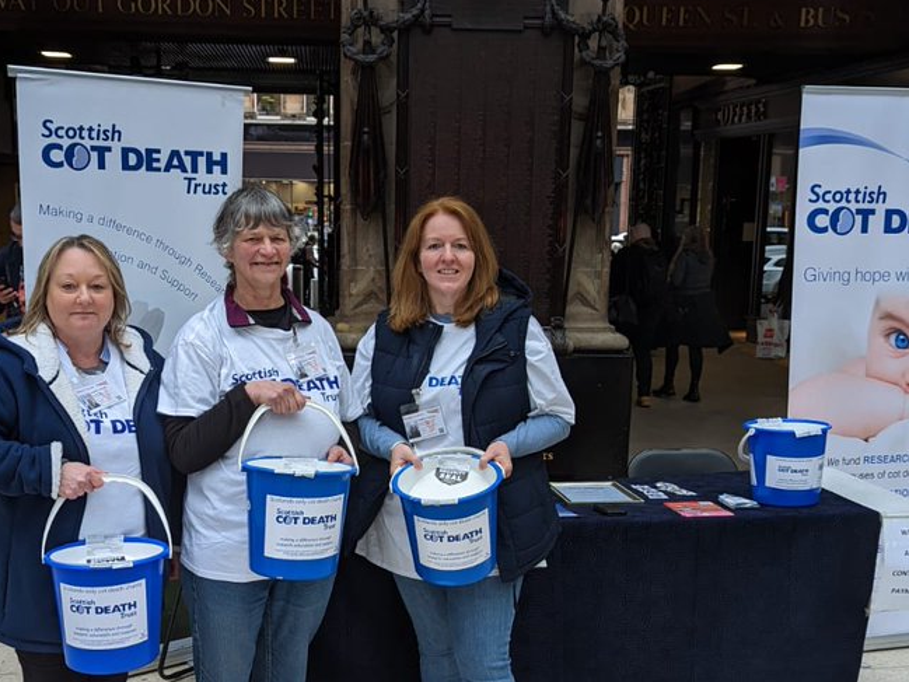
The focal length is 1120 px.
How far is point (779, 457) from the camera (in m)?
3.51
